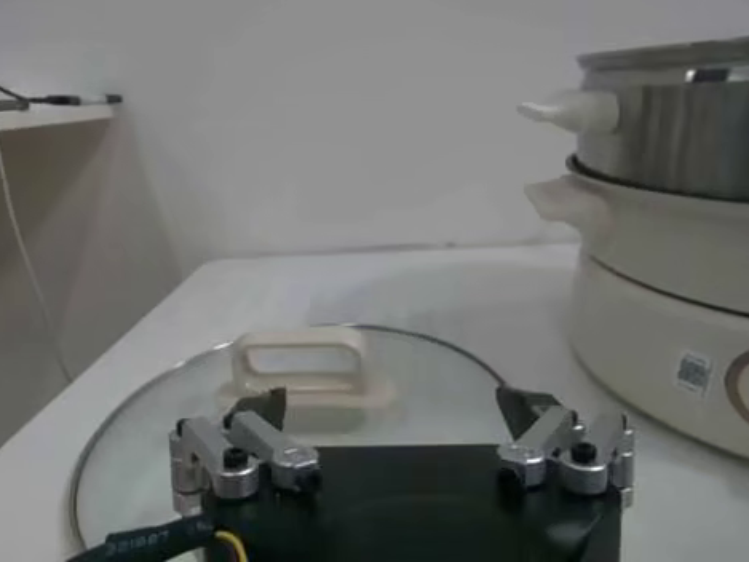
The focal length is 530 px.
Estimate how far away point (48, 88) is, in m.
0.666
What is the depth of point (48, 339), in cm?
79.1
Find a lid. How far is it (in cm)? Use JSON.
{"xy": [315, 393], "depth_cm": 33.1}
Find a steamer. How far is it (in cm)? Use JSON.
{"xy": [745, 214], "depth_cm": 24.6}
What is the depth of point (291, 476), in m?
0.148
